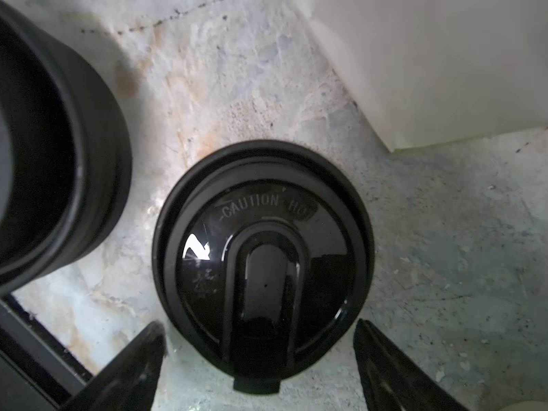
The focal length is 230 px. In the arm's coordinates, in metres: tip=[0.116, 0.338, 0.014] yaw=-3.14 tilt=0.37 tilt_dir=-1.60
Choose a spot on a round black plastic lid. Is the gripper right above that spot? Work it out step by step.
Round black plastic lid: at (262, 263)
Going straight down, the gripper lands at: (256, 334)
Gap right in the picture: about 0.002 m
Gap up in the picture: about 0.031 m
Picture right, in the arm's axes = (cos(yaw), sin(yaw)) = (cos(-3.14), sin(-3.14)) = (-1.000, -0.002)
Picture up, in the arm's axes = (-sin(yaw), cos(yaw)) = (0.002, -1.000)
Move = gap right * picture right + gap up * picture up = 0.002 * (-1.000, -0.002) + 0.031 * (0.002, -1.000) = (-0.002, -0.031) m
Goal = tip + move = (0.116, 0.338) + (-0.002, -0.031) = (0.114, 0.307) m
Distance to move = sqrt((-0.002)^2 + (-0.031)^2) = 0.031 m
Lined up (within 0.02 m)? 0.031 >= 0.02, so no
